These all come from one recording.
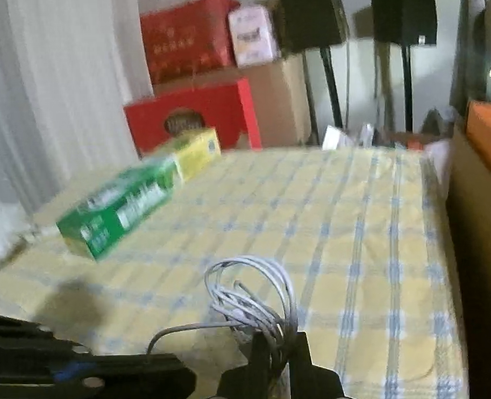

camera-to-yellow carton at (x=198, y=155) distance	16.5 inches
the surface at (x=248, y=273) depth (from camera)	9.2 inches
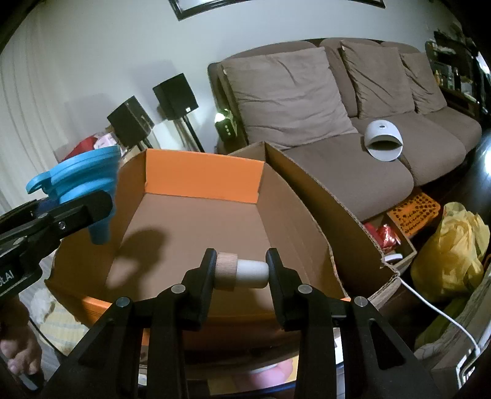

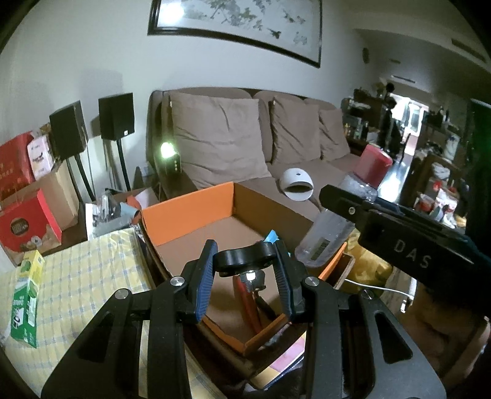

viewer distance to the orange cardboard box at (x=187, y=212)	15.6 inches
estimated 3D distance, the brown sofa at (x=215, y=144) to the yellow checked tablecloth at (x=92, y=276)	31.3 inches
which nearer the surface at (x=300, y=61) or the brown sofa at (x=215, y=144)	the brown sofa at (x=215, y=144)
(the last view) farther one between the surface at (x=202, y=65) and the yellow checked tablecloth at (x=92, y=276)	the surface at (x=202, y=65)
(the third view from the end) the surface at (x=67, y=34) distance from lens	22.3 inches
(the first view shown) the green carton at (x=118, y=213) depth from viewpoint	12.7 inches
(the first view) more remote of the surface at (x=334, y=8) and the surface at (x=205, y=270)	the surface at (x=334, y=8)
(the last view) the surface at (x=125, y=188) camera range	41.2 inches
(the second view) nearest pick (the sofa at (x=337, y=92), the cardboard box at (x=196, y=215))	the cardboard box
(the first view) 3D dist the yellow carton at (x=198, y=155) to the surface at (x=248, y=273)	8.9 inches
